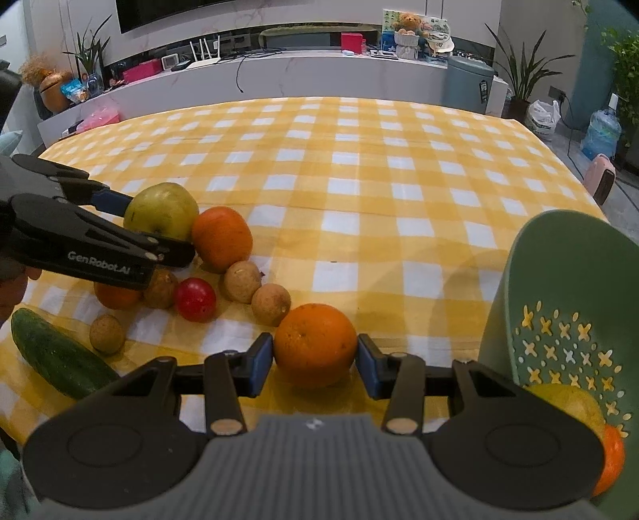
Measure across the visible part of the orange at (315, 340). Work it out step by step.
Actual span: about 4.1 cm
Endpoints: (315, 303), (315, 387)
Span in the image = 387 - 303 = 84 px
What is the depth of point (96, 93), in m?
1.439
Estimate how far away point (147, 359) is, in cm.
16.8
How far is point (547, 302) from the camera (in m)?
0.173
